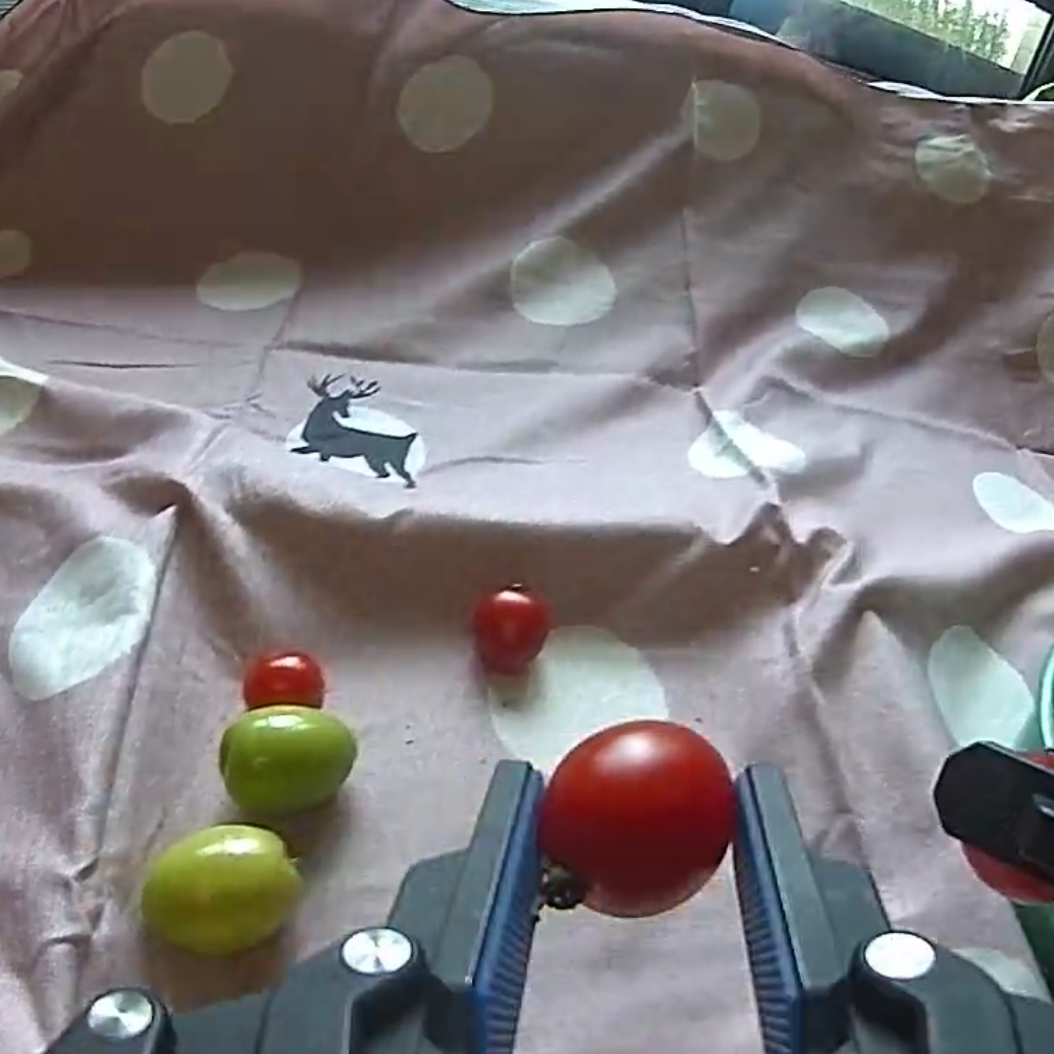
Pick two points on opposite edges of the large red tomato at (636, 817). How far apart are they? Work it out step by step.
Real size ≈ 2.7 cm
Edge pixels: (636, 721), (636, 918)
Apparent size = 918 - 721 = 197 px
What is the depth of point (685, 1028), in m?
0.226
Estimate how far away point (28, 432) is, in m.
0.321
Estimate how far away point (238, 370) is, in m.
0.404
